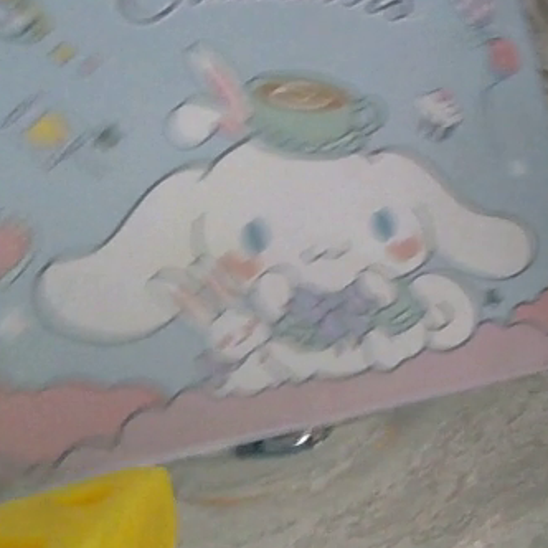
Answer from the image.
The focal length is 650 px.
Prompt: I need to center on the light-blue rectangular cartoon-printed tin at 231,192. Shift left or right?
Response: Left

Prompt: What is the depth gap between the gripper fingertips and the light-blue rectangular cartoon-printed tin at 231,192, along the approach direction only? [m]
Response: ~0.079 m

